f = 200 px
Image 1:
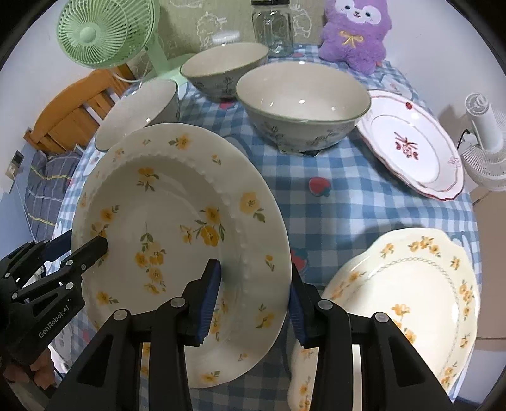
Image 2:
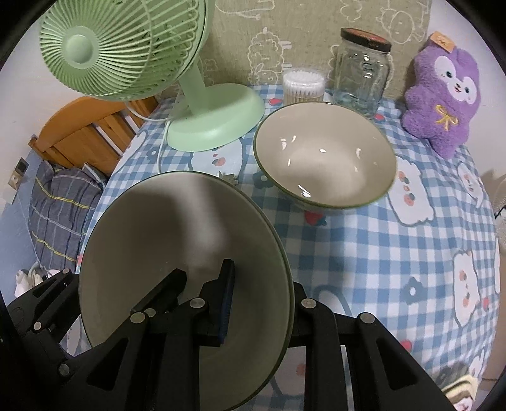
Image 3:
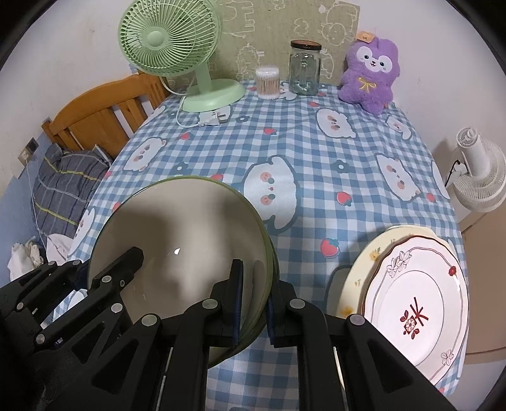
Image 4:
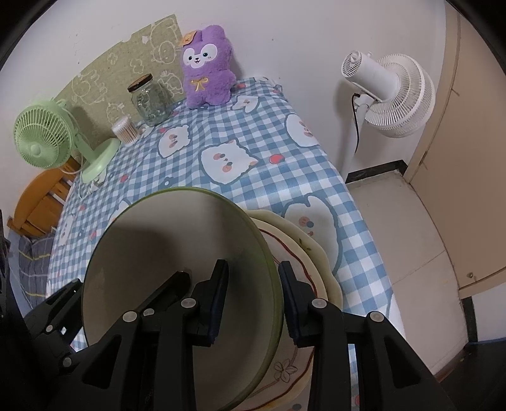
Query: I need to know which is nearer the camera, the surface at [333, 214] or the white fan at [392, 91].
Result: the surface at [333, 214]
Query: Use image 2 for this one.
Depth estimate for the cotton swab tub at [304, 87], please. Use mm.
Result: 188 mm
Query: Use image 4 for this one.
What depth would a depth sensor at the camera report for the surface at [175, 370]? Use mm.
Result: 43 mm
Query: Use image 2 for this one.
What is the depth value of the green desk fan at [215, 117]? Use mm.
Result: 256 mm
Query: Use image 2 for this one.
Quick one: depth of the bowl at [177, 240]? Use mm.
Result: 128 mm
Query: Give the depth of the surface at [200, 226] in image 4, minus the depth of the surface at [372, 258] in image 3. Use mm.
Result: -41 mm
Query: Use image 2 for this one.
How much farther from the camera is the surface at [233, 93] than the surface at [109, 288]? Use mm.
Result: 180 mm
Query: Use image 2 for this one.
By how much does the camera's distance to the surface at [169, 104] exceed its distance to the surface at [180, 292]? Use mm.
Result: 212 mm
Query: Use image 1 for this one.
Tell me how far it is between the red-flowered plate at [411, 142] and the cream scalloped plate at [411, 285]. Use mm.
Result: 185 mm
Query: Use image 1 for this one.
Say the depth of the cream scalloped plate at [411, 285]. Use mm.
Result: 126 mm
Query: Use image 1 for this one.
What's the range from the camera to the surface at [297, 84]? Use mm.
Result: 178 mm
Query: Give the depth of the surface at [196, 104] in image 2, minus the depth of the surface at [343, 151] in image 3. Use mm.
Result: -42 mm
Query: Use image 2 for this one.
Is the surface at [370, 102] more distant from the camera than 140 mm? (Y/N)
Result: Y
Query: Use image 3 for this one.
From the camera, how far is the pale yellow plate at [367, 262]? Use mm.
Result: 157 mm
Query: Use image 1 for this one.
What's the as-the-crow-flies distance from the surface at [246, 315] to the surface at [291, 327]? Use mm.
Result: 67 mm
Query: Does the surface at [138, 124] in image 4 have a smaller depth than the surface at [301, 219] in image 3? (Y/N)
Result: N
